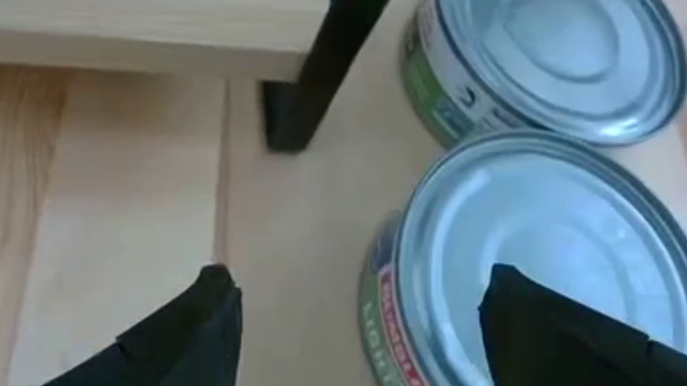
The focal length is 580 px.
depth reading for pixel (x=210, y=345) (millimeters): 80
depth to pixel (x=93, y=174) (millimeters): 152
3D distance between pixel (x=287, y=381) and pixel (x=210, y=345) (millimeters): 71
